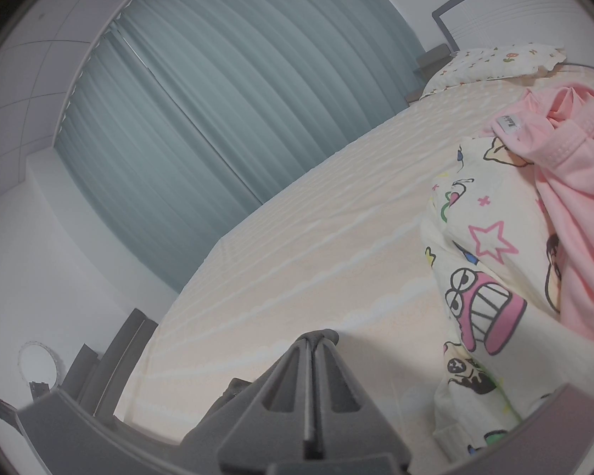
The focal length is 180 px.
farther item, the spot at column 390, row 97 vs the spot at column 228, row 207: spot at column 228, row 207
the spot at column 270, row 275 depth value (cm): 31.3
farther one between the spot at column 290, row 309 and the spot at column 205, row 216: spot at column 205, row 216
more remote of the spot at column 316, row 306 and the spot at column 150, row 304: spot at column 150, row 304
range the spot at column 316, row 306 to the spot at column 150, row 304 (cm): 236.9
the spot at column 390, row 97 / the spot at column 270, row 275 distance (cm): 145.0
